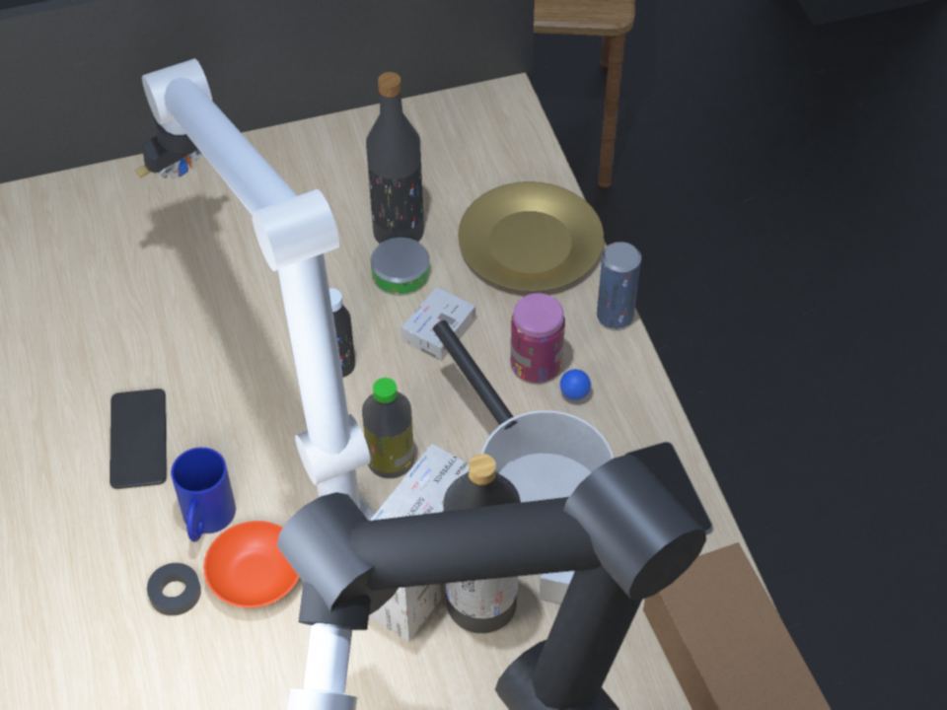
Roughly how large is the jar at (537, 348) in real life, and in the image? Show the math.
Physical size ≈ 12.6 cm
Endpoints: (536, 382), (539, 293)
Apparent size = √((539 − 536)² + (382 − 293)²) = 89 px
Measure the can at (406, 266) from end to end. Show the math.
Physical size ≈ 8.3 cm
Endpoints: (371, 266), (429, 266)
Apparent size = 429 − 371 = 58 px
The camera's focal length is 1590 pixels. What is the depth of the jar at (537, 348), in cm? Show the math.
Depth = focal length × physical size ÷ apparent size = 1590 × 12.6 ÷ 89 = 225.1 cm
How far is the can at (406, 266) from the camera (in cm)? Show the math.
Depth = focal length × physical size ÷ apparent size = 1590 × 8.3 ÷ 58 = 227.5 cm
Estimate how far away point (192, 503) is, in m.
1.964
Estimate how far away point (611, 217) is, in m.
3.391
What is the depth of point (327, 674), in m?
1.599
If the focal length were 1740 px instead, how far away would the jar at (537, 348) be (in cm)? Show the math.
Depth = focal length × physical size ÷ apparent size = 1740 × 12.6 ÷ 89 = 246.3 cm
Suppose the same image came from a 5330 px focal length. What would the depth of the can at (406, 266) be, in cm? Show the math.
Depth = focal length × physical size ÷ apparent size = 5330 × 8.3 ÷ 58 = 762.7 cm
